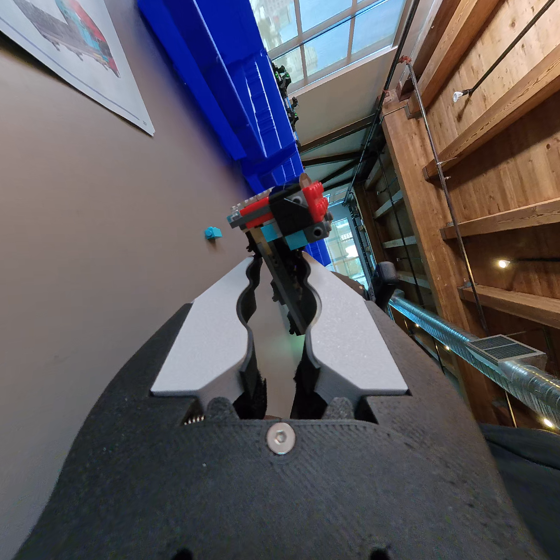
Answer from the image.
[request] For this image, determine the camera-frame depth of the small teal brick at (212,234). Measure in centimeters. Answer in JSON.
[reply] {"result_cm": 21.1}
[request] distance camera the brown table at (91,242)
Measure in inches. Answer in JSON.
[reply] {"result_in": 4.1}
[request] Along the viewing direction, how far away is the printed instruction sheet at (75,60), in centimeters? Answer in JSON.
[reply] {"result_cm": 12.6}
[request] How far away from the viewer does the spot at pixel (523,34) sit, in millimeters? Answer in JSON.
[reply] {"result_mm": 2307}
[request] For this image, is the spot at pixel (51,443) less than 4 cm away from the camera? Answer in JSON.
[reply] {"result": false}
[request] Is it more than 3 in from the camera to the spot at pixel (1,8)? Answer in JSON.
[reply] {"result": true}
